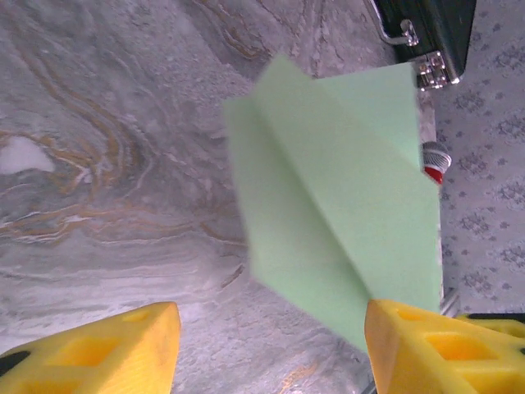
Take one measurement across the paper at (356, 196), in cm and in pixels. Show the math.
Real span ≈ 9.4 cm
Edges: (243, 218), (432, 182)
Span in pixels = √((432 − 243)² + (218 − 182)²) = 192 px
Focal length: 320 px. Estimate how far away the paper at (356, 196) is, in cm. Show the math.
Depth = focal length × real span ÷ span in pixels = 320 × 9.4 ÷ 192 = 15.7 cm
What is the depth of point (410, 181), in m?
0.152
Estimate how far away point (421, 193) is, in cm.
15.3
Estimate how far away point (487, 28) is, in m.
0.542
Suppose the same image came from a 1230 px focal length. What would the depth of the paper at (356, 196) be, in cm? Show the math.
Depth = focal length × real span ÷ span in pixels = 1230 × 9.4 ÷ 192 = 60.2 cm
